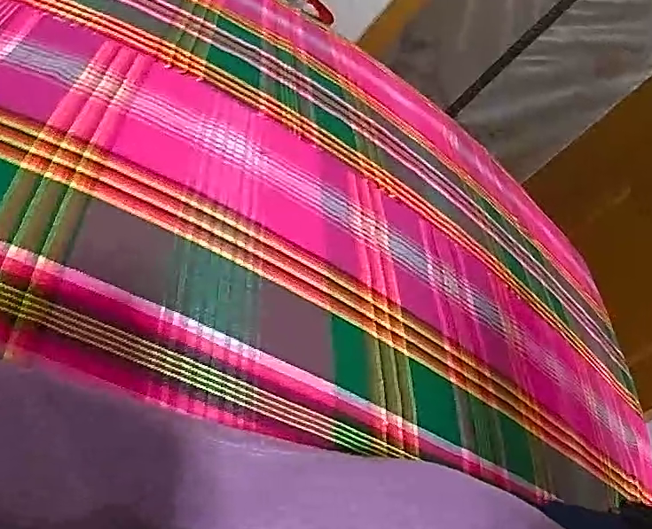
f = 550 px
Prompt: Identify whichever of point 231,327 and point 186,439 lies farther from the camera.
Response: point 231,327

Prompt: What's the camera depth reading for point 607,324?
Response: 0.678 m

Prompt: Checking: how far is point 81,348 from my camera right now?
Response: 0.143 m

